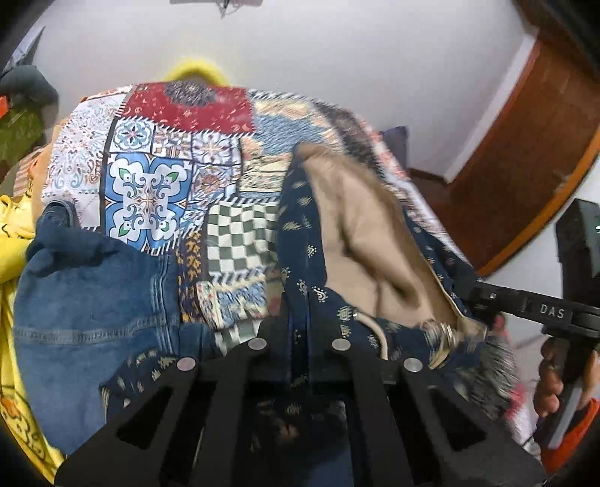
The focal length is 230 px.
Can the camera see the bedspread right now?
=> Yes.
